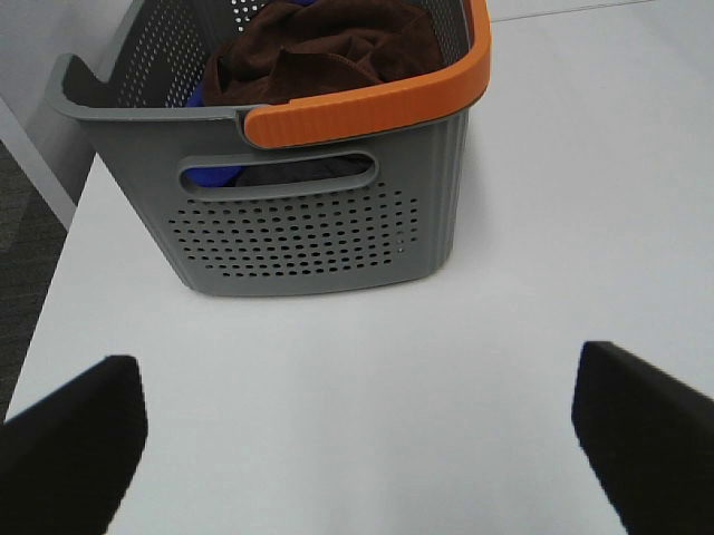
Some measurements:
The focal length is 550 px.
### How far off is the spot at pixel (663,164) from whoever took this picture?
0.507m

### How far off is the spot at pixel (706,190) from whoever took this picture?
0.482m

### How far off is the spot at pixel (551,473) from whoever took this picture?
0.341m

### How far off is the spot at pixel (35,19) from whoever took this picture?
0.561m

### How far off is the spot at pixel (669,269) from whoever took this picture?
0.432m

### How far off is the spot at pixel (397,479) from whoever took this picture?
0.347m

